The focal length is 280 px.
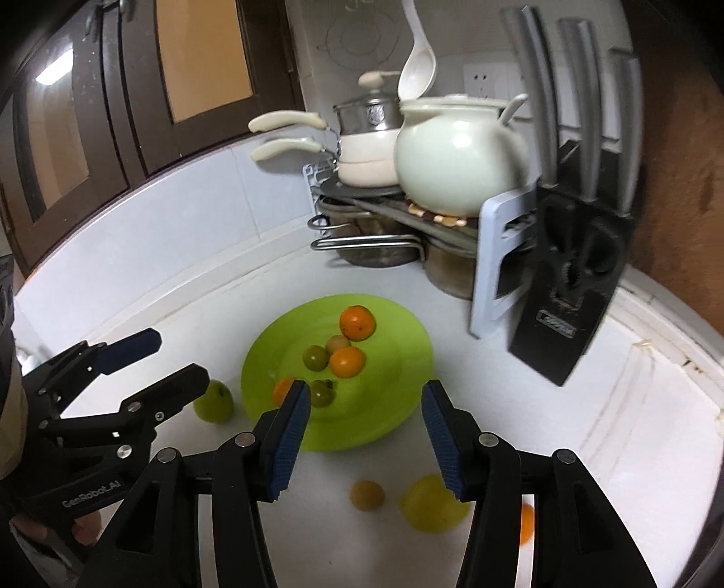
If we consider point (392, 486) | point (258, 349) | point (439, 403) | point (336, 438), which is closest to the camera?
point (439, 403)

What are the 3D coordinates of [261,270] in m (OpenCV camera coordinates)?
(-0.206, -0.078, 0.520)

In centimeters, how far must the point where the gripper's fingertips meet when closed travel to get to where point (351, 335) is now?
19.5

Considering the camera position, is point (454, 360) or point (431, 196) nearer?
point (431, 196)

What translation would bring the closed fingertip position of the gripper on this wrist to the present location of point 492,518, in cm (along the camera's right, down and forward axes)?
(2.7, 1.0, -8.4)

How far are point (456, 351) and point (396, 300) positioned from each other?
122 mm

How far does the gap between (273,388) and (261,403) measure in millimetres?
26

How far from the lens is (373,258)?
44.8 centimetres

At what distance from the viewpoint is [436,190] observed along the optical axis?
0.252 meters

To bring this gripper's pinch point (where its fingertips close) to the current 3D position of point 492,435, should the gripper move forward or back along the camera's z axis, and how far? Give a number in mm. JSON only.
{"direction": "back", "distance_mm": 54}

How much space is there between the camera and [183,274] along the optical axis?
1.486 feet

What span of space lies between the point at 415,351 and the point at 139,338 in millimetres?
259

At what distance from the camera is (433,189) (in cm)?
25.3

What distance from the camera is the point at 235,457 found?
0.065 m

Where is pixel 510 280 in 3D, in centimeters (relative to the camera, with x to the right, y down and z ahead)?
(19.6, -4.1, 34.1)

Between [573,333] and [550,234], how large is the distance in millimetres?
101

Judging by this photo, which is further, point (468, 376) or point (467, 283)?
point (467, 283)

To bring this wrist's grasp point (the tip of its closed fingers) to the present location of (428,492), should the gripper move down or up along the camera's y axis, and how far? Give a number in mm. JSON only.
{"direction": "down", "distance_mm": 89}

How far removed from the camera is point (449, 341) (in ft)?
1.053

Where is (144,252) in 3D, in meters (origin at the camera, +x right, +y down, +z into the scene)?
(-0.408, -0.108, 0.386)

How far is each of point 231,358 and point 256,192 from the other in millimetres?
311

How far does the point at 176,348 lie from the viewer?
377mm

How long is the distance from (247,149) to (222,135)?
0.087 metres

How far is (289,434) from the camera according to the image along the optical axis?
0.085 m

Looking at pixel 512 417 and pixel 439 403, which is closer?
pixel 439 403

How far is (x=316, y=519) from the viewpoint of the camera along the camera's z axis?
0.608ft

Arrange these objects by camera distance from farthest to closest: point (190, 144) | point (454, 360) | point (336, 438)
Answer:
1. point (190, 144)
2. point (454, 360)
3. point (336, 438)
